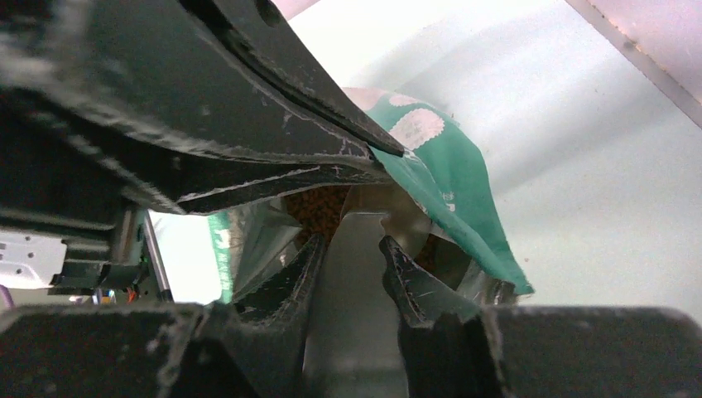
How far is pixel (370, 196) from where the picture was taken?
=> Approximately 18.5cm.
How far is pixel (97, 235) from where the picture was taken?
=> Approximately 9.9cm.
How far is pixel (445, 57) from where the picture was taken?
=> Approximately 51.3cm.
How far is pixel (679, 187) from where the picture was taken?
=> Approximately 39.6cm.
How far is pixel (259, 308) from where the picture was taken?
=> Approximately 7.6cm.
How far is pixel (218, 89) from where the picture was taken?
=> Approximately 6.5cm.
